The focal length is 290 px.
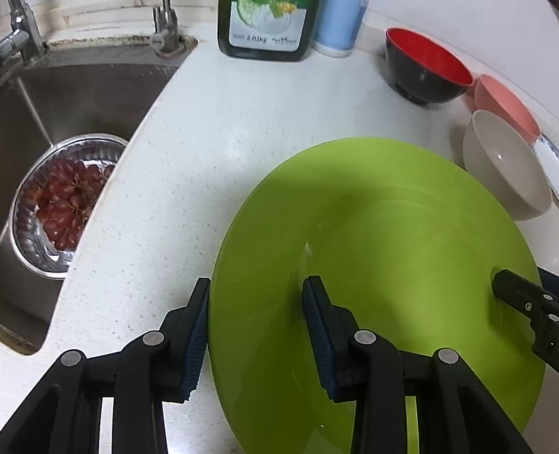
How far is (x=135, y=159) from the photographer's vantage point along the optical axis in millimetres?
195

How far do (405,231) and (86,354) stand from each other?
0.668 ft

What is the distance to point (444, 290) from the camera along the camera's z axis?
0.478 feet

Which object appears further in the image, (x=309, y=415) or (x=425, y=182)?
(x=425, y=182)

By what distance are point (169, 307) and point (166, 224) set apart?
0.182ft

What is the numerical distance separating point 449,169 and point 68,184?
43.1 cm

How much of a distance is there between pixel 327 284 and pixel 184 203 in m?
0.111

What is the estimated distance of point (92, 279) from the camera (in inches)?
5.87

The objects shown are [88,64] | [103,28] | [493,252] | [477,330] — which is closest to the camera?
[477,330]

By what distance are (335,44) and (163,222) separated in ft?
0.959

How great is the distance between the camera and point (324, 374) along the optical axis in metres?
0.080

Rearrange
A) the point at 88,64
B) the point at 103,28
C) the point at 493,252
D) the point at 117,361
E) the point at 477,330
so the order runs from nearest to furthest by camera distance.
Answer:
the point at 117,361 < the point at 477,330 < the point at 493,252 < the point at 88,64 < the point at 103,28

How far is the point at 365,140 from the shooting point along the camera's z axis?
0.163m

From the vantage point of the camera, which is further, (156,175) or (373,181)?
(156,175)

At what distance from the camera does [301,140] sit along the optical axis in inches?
9.08

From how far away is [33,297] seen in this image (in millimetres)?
282

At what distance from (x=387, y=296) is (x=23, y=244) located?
1.474 feet

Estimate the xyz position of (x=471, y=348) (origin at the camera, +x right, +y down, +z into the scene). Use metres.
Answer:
(0.114, 0.072, 0.128)

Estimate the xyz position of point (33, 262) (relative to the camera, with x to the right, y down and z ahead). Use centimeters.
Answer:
(-33.2, 5.5, 27.7)

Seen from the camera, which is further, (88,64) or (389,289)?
(88,64)

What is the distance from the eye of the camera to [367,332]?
81 mm

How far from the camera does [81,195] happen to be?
1.022 feet

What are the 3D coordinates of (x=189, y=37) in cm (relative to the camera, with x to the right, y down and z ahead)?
(-11.4, -24.8, 30.0)
